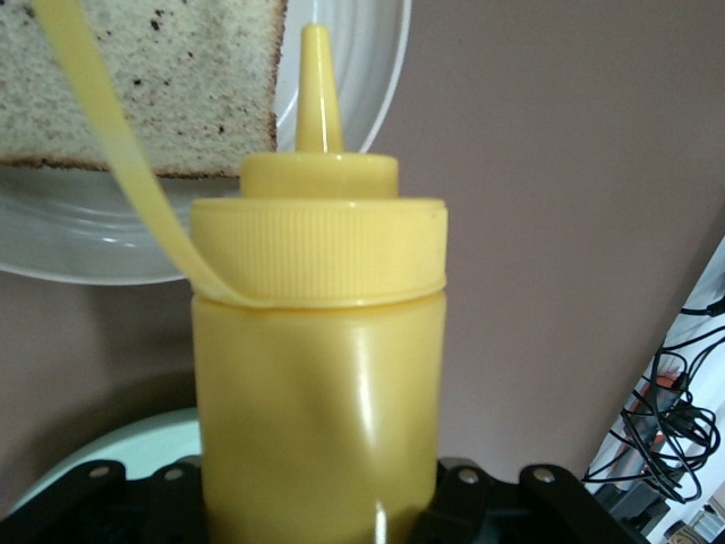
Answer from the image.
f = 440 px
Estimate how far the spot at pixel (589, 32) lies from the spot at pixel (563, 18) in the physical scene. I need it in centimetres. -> 2.3 centimeters.
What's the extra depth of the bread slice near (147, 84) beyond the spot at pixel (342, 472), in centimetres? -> 7.4 centimeters.
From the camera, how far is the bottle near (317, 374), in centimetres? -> 8.0 centimeters.
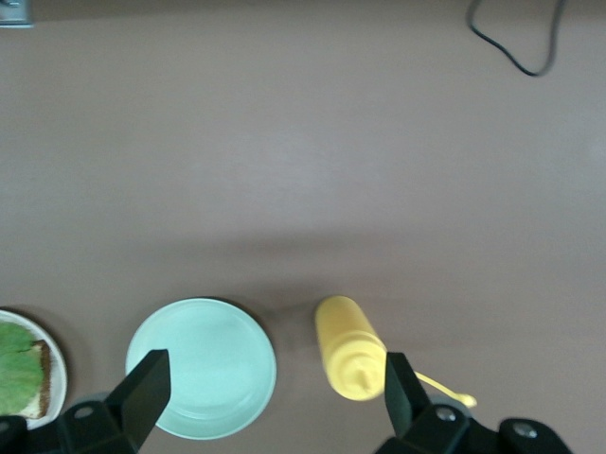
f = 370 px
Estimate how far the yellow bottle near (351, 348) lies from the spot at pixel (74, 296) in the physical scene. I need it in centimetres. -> 39.3 centimeters.
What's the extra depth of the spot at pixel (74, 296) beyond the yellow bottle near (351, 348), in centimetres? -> 15.0 centimeters.
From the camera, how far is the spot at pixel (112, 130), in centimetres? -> 48.4 centimeters.
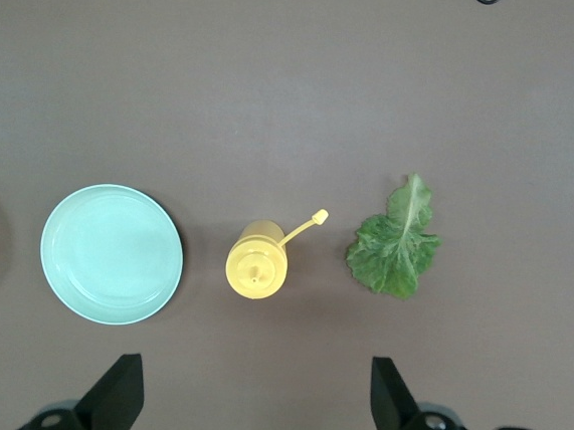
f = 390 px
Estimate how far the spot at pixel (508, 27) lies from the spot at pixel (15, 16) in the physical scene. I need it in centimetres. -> 65.8 centimeters.
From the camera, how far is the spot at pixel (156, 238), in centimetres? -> 54.6 centimeters.
